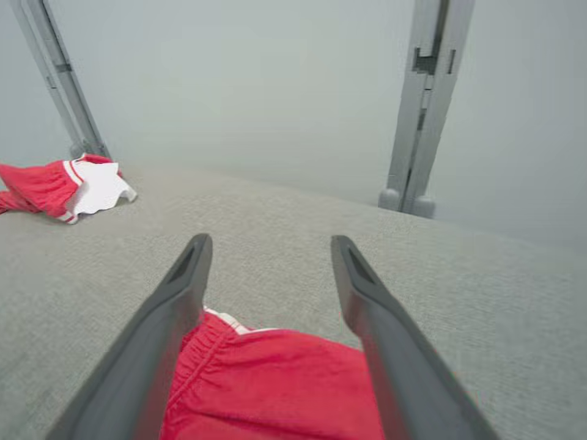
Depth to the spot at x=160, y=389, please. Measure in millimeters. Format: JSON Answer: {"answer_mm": 64}
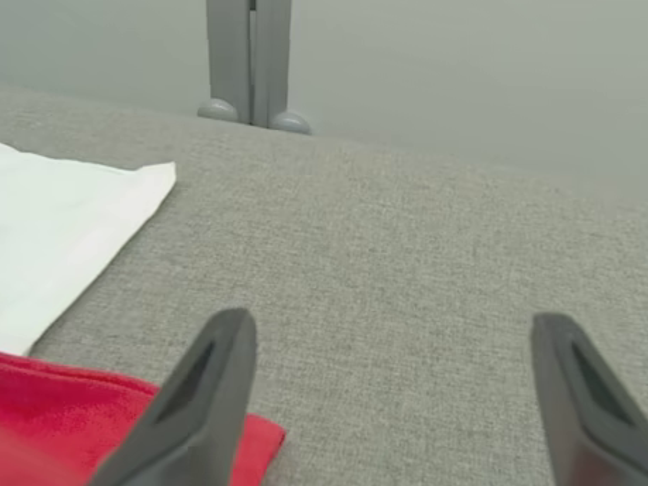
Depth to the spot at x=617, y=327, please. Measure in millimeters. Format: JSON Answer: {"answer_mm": 256}
